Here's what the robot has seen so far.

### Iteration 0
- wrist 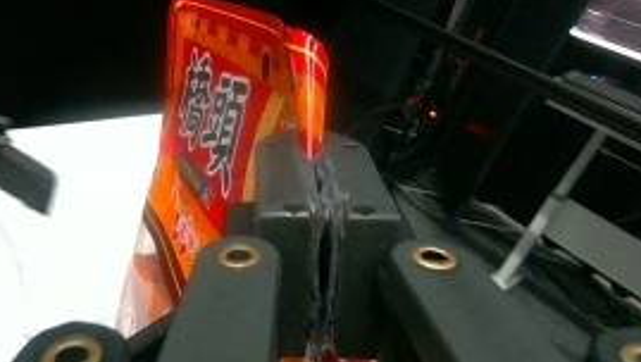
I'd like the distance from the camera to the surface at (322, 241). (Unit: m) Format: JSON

{"answer_m": 0.08}

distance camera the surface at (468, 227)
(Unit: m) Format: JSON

{"answer_m": 2.14}

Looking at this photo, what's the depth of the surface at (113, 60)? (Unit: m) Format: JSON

{"answer_m": 1.31}

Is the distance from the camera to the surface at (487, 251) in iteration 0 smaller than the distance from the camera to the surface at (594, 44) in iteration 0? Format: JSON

{"answer": false}


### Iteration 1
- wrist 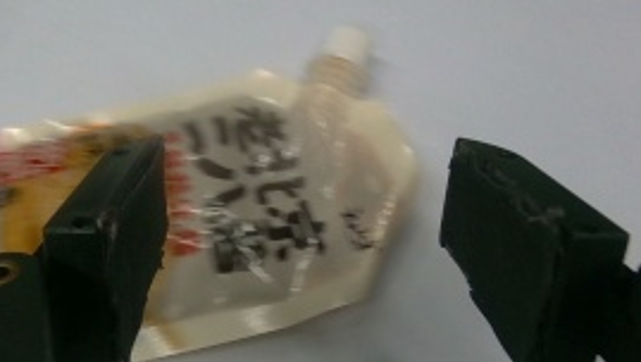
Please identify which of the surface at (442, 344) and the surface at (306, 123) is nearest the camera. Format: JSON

{"answer": "surface at (442, 344)"}

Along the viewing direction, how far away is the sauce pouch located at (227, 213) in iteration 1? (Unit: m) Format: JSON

{"answer_m": 0.15}


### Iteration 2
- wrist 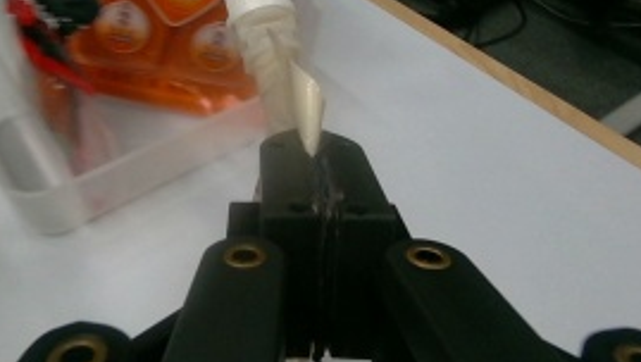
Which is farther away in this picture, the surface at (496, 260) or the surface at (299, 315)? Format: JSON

{"answer": "surface at (496, 260)"}

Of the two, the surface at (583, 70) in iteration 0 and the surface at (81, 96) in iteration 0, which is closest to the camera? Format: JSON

{"answer": "surface at (81, 96) in iteration 0"}

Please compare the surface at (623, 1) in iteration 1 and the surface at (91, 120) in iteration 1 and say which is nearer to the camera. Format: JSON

{"answer": "surface at (91, 120) in iteration 1"}

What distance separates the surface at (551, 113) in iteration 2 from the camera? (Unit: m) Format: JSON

{"answer_m": 0.48}

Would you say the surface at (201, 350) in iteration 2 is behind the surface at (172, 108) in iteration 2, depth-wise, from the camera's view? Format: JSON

{"answer": false}

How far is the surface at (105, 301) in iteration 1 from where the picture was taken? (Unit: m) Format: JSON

{"answer_m": 0.07}

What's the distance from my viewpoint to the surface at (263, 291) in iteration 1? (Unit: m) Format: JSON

{"answer_m": 0.14}

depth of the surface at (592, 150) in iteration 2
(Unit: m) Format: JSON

{"answer_m": 0.43}

